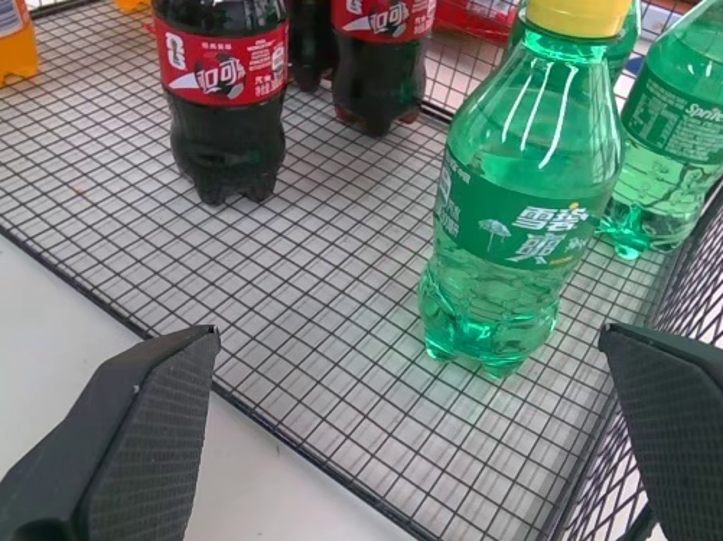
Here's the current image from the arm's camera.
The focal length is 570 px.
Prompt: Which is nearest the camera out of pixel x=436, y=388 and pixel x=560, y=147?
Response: pixel x=560, y=147

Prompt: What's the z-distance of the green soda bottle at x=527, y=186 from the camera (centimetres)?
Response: 19.1 cm

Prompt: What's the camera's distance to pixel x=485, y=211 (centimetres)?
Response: 20.1 cm

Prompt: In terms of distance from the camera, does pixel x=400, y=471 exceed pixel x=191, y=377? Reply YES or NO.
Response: YES

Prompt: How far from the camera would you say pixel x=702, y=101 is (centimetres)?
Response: 26.5 cm

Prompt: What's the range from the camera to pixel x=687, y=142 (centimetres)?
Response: 27.7 cm

